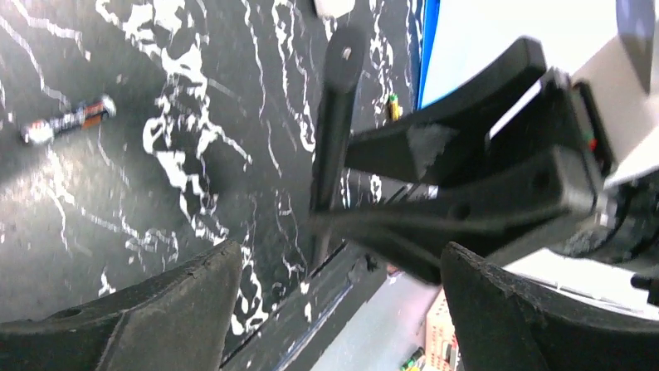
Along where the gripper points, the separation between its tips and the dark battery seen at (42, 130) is 5.6 cm.
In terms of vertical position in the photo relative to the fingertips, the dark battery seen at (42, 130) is further up.
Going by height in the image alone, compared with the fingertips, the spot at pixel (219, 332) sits lower.
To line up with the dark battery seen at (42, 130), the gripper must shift left.
